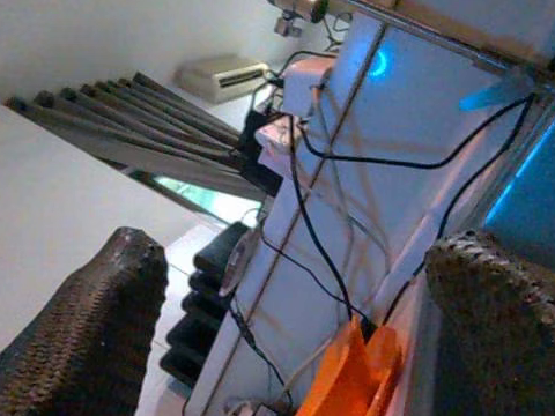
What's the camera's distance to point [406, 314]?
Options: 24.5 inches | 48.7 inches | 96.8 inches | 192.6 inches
24.5 inches
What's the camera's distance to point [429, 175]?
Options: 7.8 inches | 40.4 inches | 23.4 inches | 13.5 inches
23.4 inches
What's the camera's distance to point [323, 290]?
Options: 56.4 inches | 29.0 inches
29.0 inches
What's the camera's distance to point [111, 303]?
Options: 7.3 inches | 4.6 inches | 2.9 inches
2.9 inches
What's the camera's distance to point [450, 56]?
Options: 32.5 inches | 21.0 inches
21.0 inches
